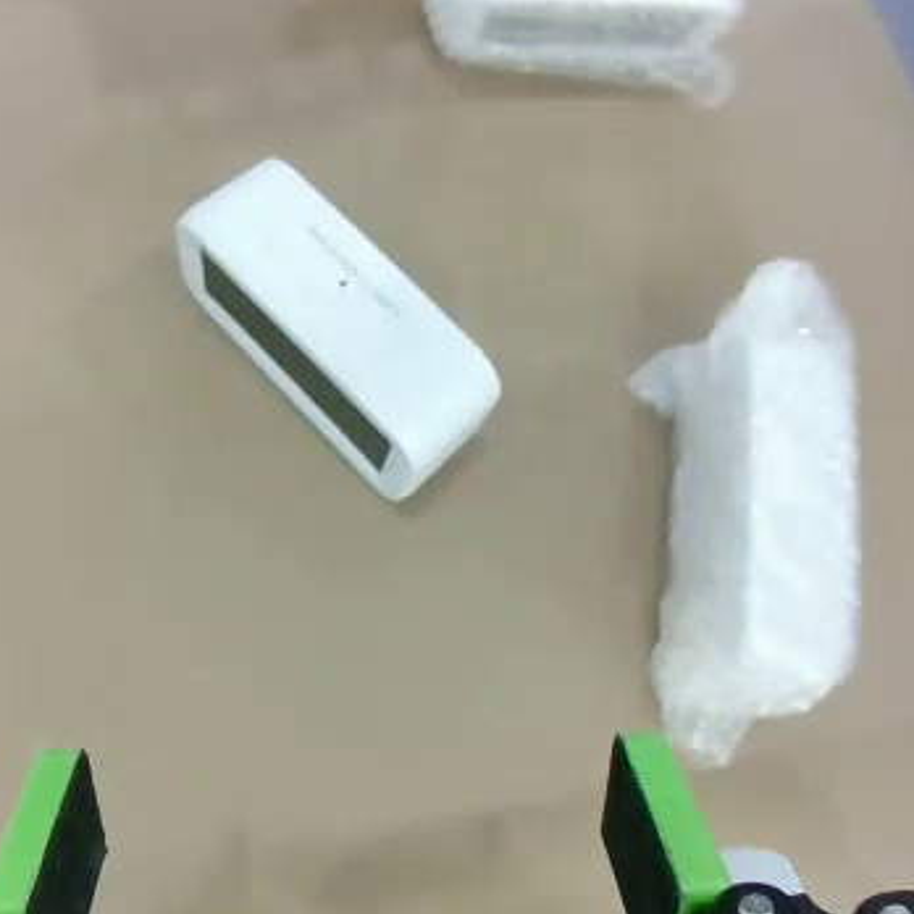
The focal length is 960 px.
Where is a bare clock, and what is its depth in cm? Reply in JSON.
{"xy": [337, 358], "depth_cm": 33.8}
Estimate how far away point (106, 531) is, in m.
0.39
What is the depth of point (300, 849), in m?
0.36
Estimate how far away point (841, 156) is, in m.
0.46
